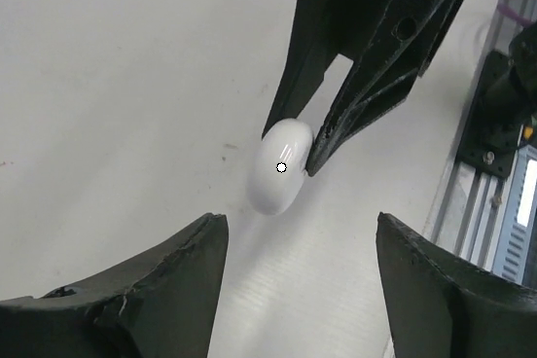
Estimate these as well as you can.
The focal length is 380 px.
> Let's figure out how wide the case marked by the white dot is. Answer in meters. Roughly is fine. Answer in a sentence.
The case marked by the white dot has a width of 0.03m.
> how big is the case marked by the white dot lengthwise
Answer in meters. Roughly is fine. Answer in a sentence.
Taking its longest dimension, the case marked by the white dot measures about 0.05m.
